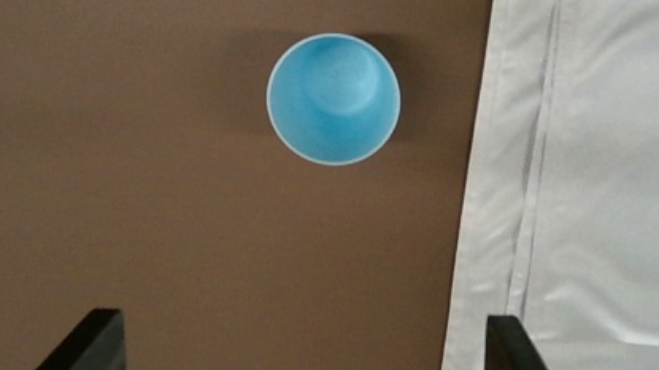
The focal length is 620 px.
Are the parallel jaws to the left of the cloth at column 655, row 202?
yes
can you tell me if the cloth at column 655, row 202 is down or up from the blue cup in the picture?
down
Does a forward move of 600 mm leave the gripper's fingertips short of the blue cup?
no
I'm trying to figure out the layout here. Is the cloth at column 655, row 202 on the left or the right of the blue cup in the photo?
right
